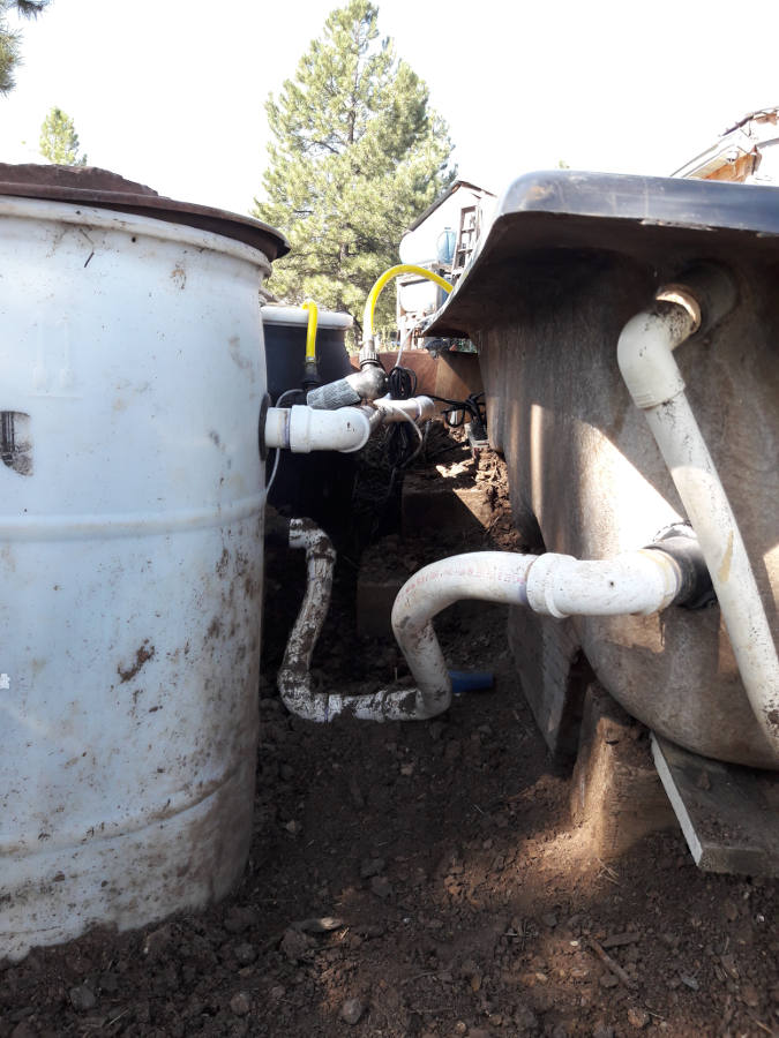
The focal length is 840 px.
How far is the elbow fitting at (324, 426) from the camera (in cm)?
105.5
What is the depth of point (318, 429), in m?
1.025
